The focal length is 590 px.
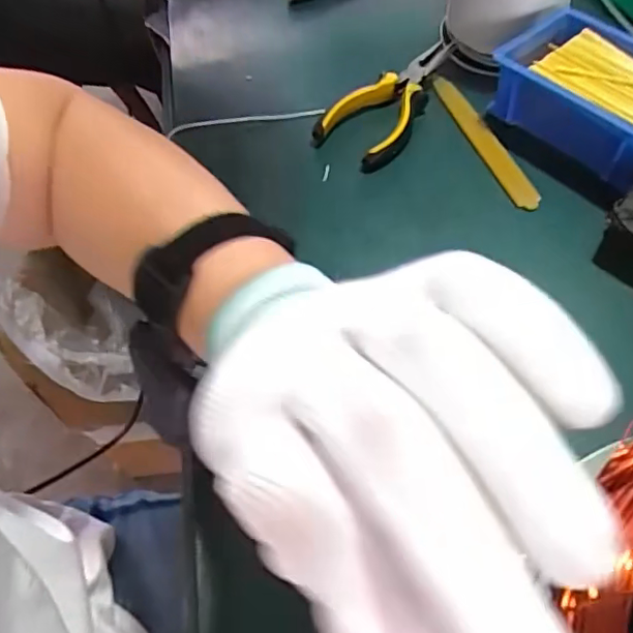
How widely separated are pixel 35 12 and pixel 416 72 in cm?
68.4

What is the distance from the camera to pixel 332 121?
0.46 m

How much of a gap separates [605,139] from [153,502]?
1.538 ft

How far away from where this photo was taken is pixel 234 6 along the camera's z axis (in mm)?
592

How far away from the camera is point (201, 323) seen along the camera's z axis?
0.840ft

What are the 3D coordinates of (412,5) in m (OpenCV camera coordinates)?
(0.097, -0.311, 0.565)

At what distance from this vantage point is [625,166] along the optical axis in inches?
15.68

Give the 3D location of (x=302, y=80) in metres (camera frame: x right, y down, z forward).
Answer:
(-0.012, -0.236, 0.575)

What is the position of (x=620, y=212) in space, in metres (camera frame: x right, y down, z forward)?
(0.199, -0.068, 0.367)

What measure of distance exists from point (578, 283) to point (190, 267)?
0.28 metres

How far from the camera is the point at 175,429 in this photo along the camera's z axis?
0.28 meters

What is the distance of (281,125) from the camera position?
0.48m

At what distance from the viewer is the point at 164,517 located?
0.51 m

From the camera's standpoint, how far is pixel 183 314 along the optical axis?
256 millimetres

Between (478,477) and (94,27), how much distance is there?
0.94 meters

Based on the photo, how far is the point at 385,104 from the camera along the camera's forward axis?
0.48 meters

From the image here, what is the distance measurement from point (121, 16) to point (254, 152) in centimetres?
51.8
